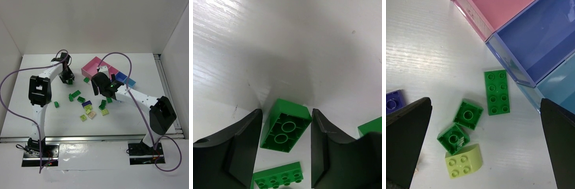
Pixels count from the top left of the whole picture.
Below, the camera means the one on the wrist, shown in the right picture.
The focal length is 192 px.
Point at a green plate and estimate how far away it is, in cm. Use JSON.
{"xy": [496, 92], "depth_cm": 27.3}
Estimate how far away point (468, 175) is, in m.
0.280
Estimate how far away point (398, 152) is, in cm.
9.9
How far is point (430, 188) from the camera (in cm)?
27.2
